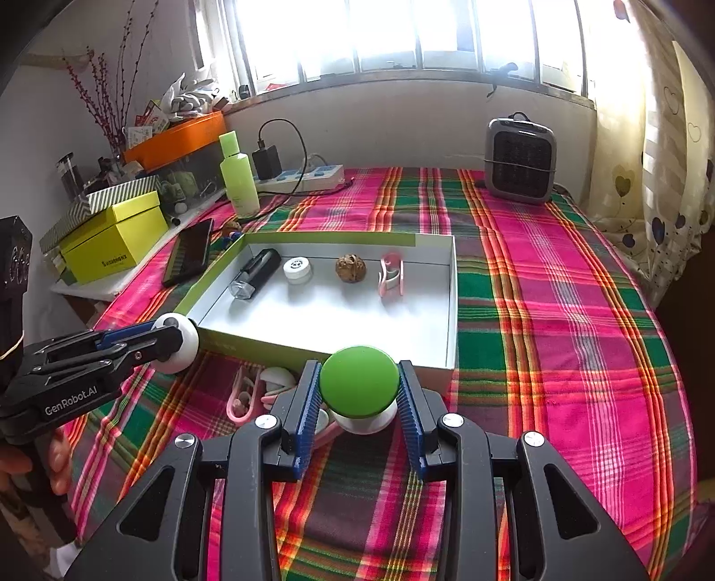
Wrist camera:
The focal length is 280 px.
Find the true width of the green-domed button. Answer: 3.2 cm
To pick up the walnut, how wide is it across? Answer: roughly 2.8 cm
Is the green-domed button nearer to the camera than the plaid cloth, or the other way round? Answer: The green-domed button is the nearer one.
please estimate depth for the walnut Answer: Roughly 25.0 cm from the viewpoint.
